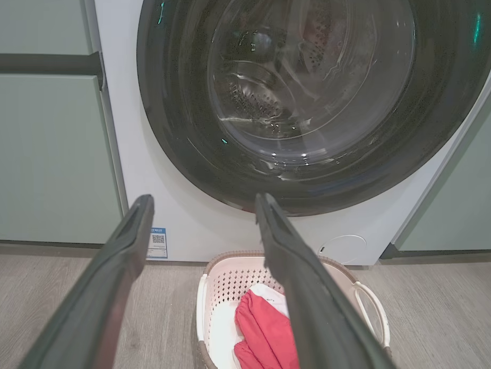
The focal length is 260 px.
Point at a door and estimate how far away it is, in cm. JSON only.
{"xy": [319, 92], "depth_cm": 43.4}
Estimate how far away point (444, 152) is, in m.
0.466
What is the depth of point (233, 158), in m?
0.461
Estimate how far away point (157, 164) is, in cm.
48.6
